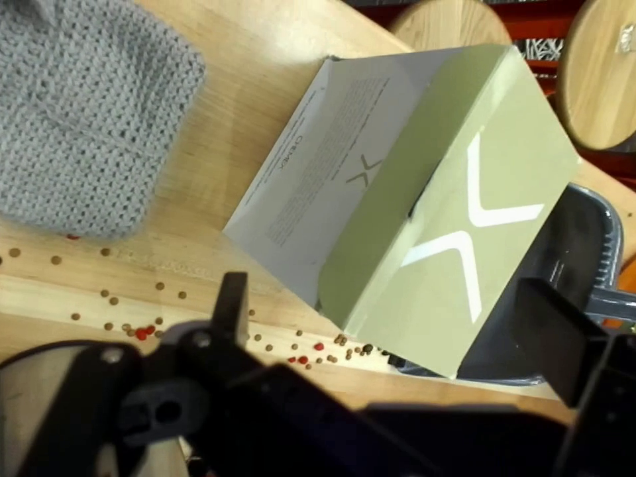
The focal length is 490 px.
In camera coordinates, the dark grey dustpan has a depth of 0.533 m.
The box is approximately 0.187 m in width.
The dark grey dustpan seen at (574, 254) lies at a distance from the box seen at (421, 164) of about 0.393 m.
